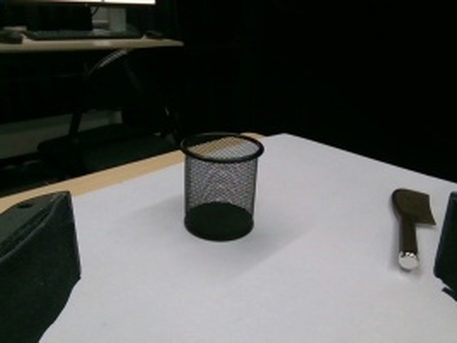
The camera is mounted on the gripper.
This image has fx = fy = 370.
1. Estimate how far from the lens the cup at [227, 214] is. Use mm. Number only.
401
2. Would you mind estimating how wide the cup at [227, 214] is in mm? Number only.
75
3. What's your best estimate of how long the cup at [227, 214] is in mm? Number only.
125
